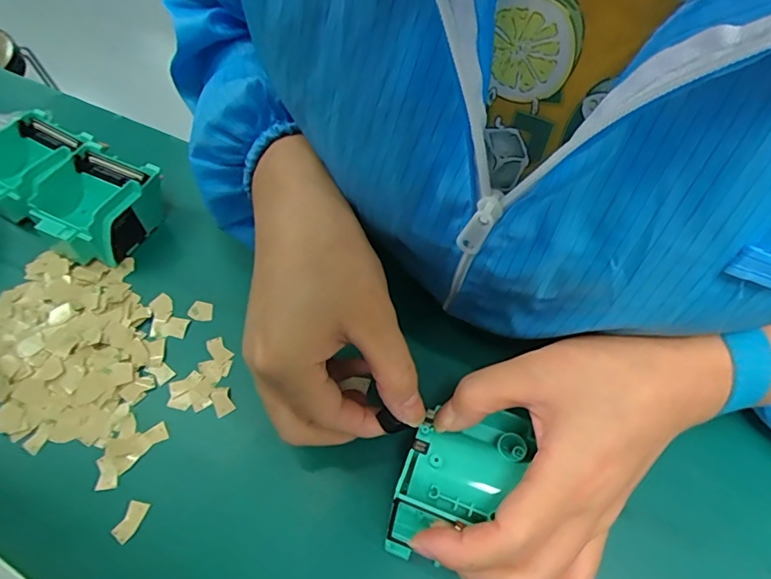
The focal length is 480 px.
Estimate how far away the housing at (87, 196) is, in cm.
36.0
